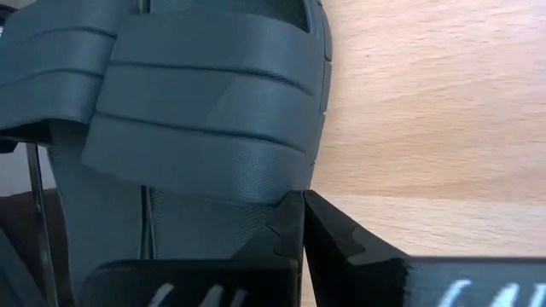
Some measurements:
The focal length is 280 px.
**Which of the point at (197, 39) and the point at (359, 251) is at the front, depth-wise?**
The nearer one is the point at (359, 251).

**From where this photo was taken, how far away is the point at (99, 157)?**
It's 0.112 m away.

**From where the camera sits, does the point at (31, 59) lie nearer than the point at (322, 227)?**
No

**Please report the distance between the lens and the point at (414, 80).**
Roughly 0.120 m.

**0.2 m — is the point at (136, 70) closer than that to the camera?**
Yes

